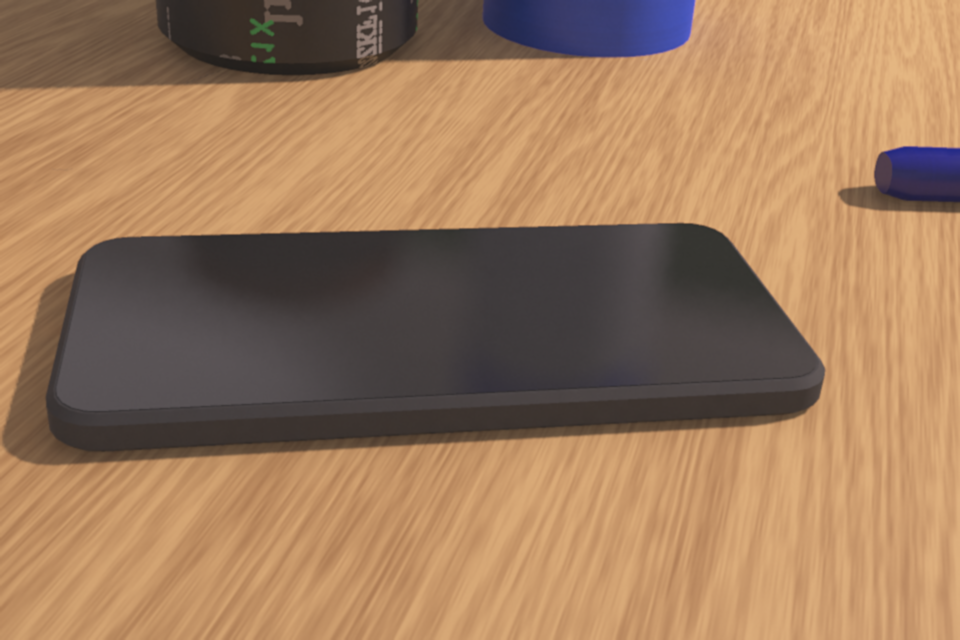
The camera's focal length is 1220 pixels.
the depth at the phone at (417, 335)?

About 235 mm from the camera.

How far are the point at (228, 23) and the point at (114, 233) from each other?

Approximately 111 mm.

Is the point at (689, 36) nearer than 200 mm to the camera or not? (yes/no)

No

